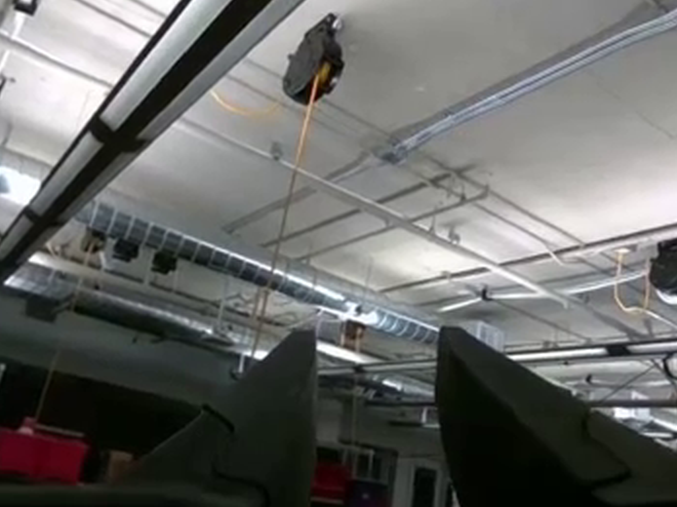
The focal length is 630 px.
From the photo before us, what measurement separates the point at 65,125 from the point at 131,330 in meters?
2.399

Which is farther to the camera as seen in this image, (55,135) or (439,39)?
(55,135)

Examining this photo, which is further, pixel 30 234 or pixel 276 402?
pixel 30 234

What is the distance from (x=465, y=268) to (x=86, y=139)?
3.156 meters

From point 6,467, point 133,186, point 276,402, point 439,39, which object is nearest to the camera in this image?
point 276,402

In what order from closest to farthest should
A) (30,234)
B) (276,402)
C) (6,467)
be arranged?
(276,402)
(6,467)
(30,234)

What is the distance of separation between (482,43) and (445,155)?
87.2cm

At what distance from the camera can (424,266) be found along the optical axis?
15.788ft

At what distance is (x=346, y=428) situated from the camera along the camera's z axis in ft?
17.548

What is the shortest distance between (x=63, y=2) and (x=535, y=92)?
2.137 m

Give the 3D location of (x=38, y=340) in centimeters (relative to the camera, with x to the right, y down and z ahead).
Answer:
(-249.6, 72.0, 512.6)

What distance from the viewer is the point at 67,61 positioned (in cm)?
309.1

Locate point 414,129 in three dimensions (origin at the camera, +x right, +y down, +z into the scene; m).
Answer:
(0.387, -0.636, 3.256)

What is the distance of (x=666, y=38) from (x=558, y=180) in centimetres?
111.1

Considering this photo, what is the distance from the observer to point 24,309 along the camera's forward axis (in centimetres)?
518.2

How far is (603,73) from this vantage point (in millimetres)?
2667

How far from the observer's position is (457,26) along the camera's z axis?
2555 mm

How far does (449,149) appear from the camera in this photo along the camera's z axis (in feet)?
11.029

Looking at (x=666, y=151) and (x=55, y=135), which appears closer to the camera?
(x=666, y=151)

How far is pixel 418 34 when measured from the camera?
2.636 metres

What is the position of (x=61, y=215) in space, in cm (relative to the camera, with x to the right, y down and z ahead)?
(-130.4, -17.9, 290.7)

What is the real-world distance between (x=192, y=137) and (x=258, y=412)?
12.073 ft

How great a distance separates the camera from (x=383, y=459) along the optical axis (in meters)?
5.251
